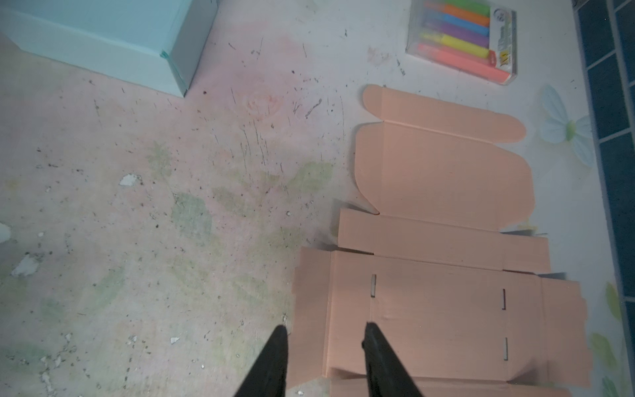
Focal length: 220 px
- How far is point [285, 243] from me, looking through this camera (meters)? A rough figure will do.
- 0.22 meters
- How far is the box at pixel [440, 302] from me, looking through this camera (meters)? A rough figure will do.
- 0.23 meters
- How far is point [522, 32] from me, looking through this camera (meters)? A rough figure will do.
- 0.32 meters
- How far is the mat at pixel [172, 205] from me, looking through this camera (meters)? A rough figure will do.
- 0.21 meters
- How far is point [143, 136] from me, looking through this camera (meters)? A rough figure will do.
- 0.21 meters
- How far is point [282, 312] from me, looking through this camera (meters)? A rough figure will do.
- 0.20 meters
